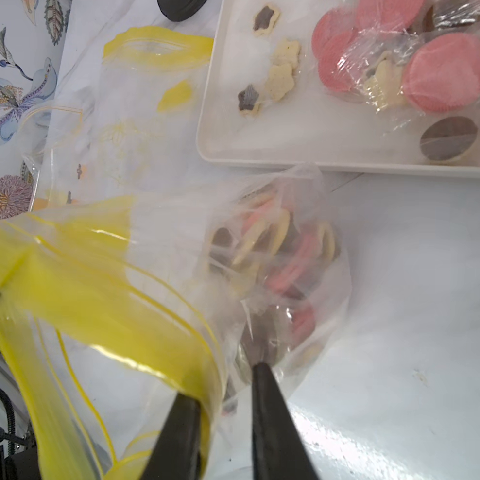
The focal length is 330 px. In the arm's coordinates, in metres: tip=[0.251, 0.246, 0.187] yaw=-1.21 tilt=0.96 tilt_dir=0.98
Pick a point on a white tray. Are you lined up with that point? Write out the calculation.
White tray: pixel (328, 130)
Going straight down, the gripper lands at: (224, 393)
Error right in the image: about -0.024 m, ignoring height (the point only appears right of the landing spot because of the viewpoint)
Error up in the image: about 0.152 m
Image right, in the arm's axes = (cos(yaw), sin(yaw)) = (cos(-1.21), sin(-1.21)) = (0.353, -0.936)
Image up, in the arm's axes = (-sin(yaw), cos(yaw)) = (0.936, 0.353)
Move = error right * image right + error up * image up = -0.024 * (0.353, -0.936) + 0.152 * (0.936, 0.353) = (0.134, 0.076) m
Goal = tip + move = (0.251, 0.246) + (0.134, 0.076) = (0.385, 0.322) m
Length of the move = sqrt(0.134^2 + 0.076^2) = 0.154 m
Lined up (within 0.02 m)? 0.154 >= 0.02, so no
